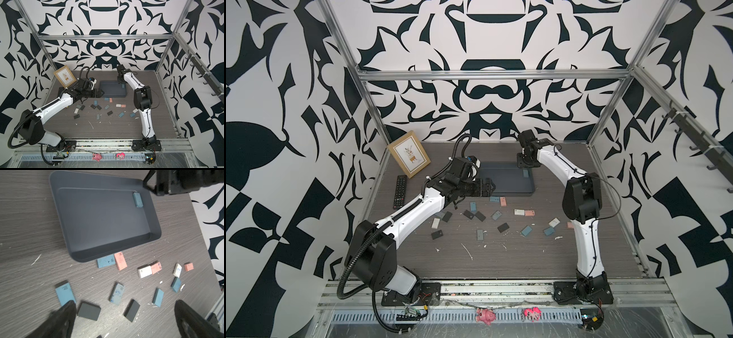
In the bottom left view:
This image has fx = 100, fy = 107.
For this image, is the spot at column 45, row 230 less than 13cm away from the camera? No.
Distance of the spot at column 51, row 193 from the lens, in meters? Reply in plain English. From the lens, the spot at column 51, row 193 is about 0.242m away.
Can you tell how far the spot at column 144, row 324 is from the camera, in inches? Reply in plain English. The range from the camera to the spot at column 144, row 324 is 11.4in.
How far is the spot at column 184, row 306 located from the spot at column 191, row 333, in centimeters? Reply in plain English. The vector from the spot at column 184, row 306 to the spot at column 191, row 333 has a length of 1.8cm.
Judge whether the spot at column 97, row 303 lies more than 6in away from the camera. Yes.
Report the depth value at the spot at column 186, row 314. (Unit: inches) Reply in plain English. The spot at column 186, row 314 has a depth from the camera of 2.9in.
